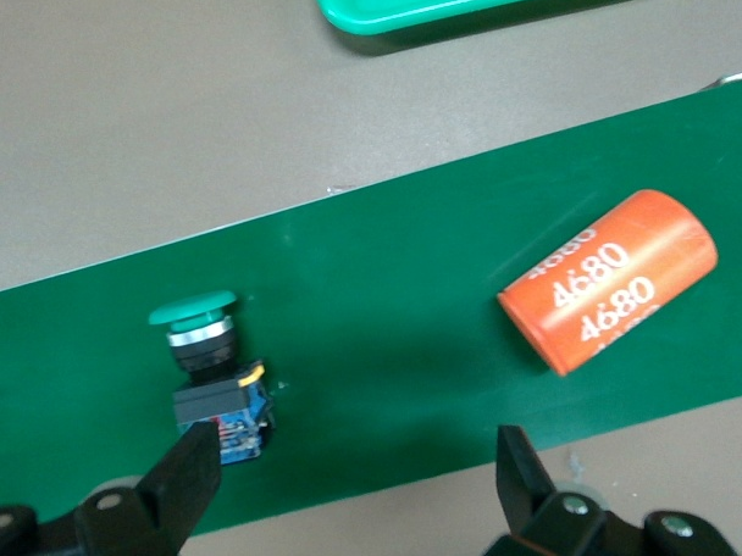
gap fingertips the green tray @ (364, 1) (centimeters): 26.1
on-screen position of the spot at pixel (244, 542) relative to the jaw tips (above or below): below
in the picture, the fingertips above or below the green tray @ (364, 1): below
